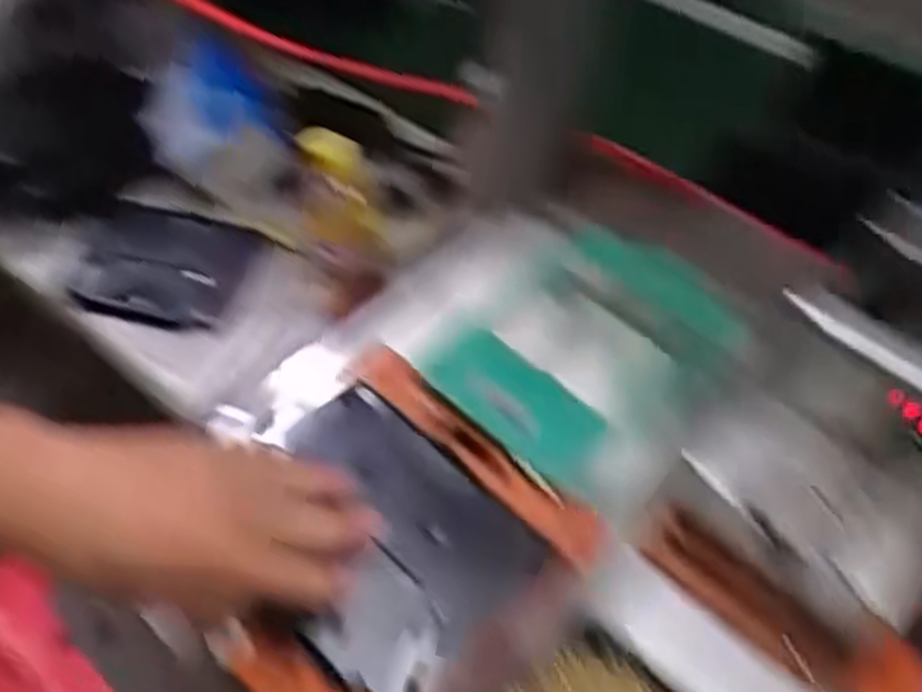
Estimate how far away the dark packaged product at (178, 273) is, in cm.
94.2
